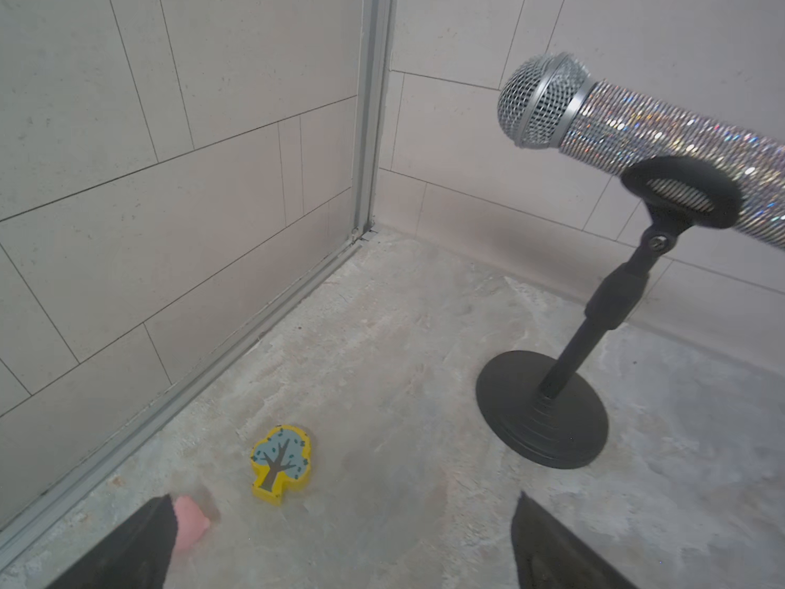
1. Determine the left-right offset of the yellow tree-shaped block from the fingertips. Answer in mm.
left 49 mm
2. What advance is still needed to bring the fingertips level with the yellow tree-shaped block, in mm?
roughly 128 mm
